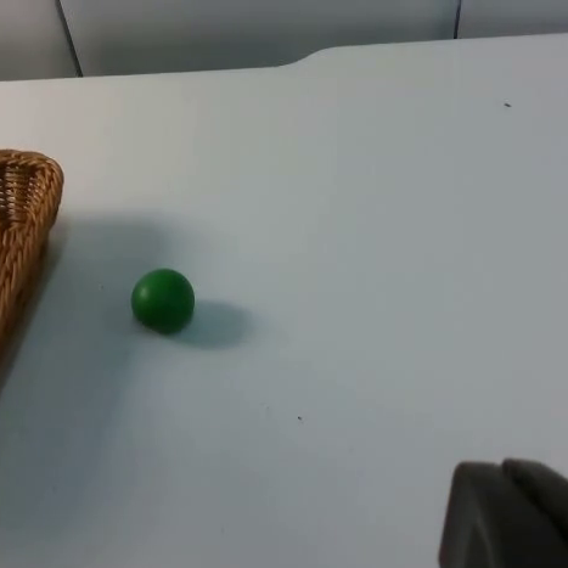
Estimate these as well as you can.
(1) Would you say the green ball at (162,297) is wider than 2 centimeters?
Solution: Yes
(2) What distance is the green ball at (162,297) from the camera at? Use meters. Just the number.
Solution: 0.500
